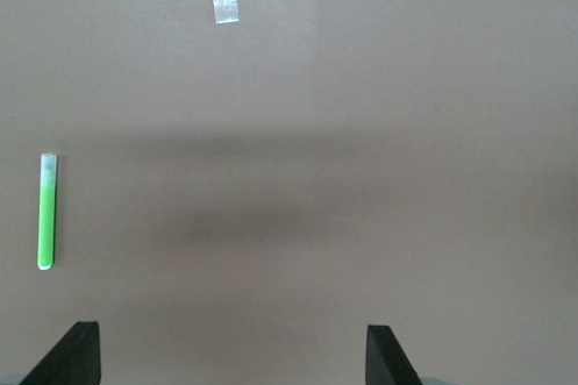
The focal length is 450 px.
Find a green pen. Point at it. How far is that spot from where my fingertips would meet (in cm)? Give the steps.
Where the fingertips would meet: at (234, 333), depth ~ 16.4 cm
Green pen: at (48, 161), depth ~ 48.4 cm
Forward = object depth - fingertip depth = 48.4 - 16.4 = 32.0 cm
Right of the fingertips ~ -22.1 cm
Down from the fingertips ~ -6.5 cm
Total distance = sqrt(forward**2 + right**2 + down**2) = sqrt(32.0**2 + (-22.1)**2 + (-6.5)**2) = 39.4 cm
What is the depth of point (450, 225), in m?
0.519
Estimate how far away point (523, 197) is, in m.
0.515
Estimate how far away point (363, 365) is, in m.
0.554
